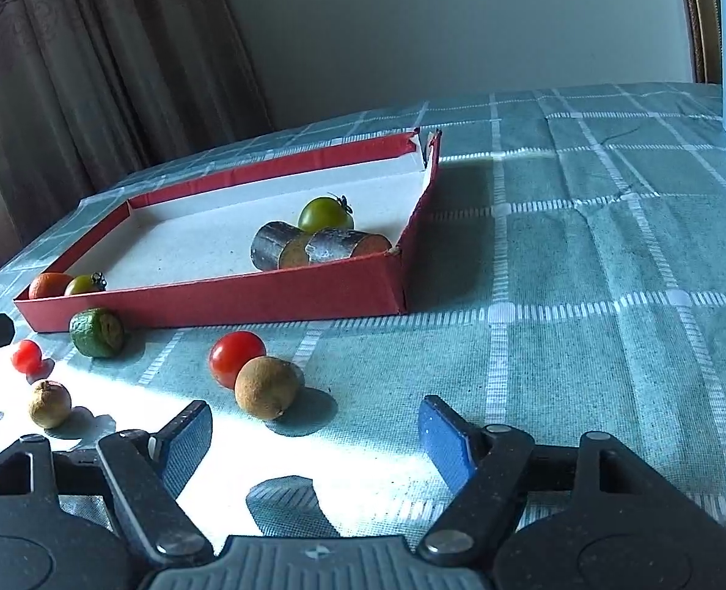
- What's the depth to the spot at 207,260?
- Maybe 33.6 cm.
- Using depth, how far is the spot at 486,441 from the spot at 428,38?
- roughly 117.5 cm
- What's the camera depth reading for the spot at 428,38?
- It's roughly 103.8 cm from the lens.
- How far back from the lens is the spot at 266,45?
- That's 123.6 cm.
- camera to the spot at 247,240 distance pls
- It's about 34.7 cm away.
- camera to the spot at 447,341 distance pls
- Approximately 20.3 cm.
- Give me the depth of the spot at 36,420.
- Roughly 20.0 cm from the viewpoint.
- How far is the spot at 266,45 from the spot at 36,420?
- Estimated: 133.7 cm.
